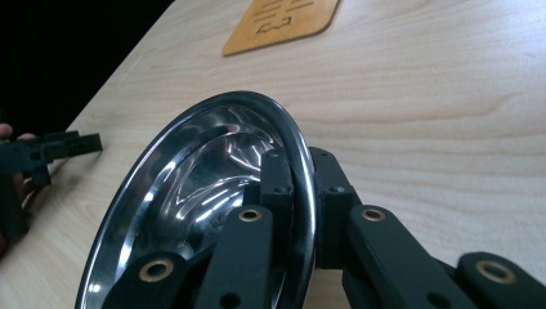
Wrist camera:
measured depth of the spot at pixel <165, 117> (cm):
32.4
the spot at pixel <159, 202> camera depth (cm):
17.7
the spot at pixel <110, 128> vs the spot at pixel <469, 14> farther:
spot at pixel <110, 128>
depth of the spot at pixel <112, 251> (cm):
16.0
